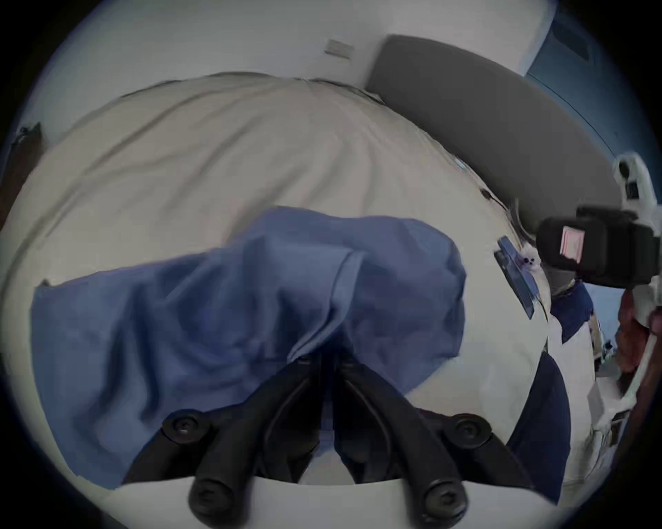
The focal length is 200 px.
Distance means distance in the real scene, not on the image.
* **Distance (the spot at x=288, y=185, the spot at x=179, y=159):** 5.9 in
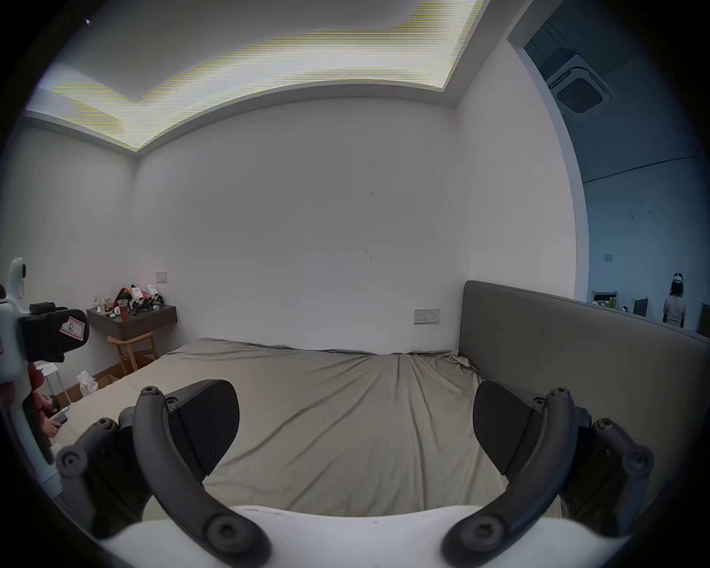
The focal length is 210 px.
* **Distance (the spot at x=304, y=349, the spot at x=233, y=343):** 21.9 in
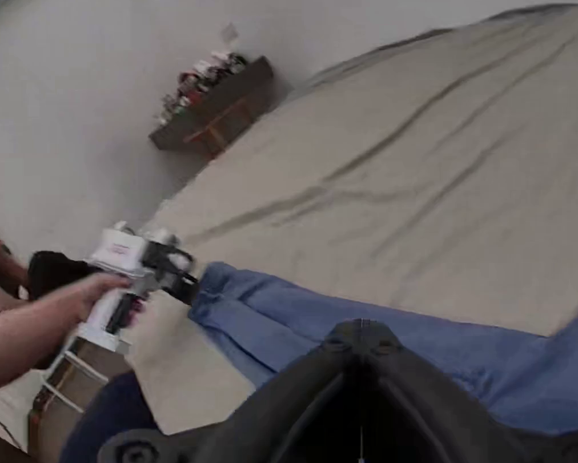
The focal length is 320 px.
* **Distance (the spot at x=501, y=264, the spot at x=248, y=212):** 21.4 in
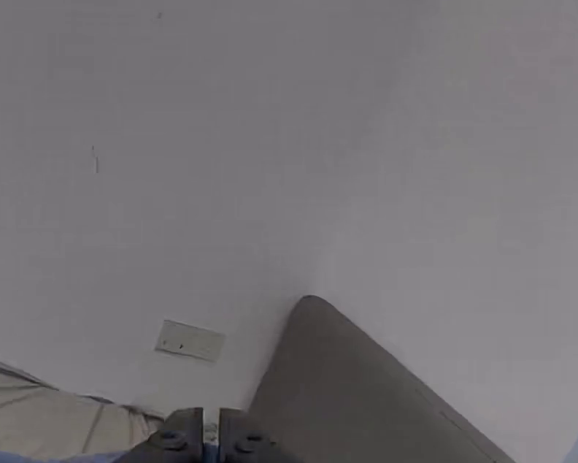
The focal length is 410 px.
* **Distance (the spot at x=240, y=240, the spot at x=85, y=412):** 24.9 in
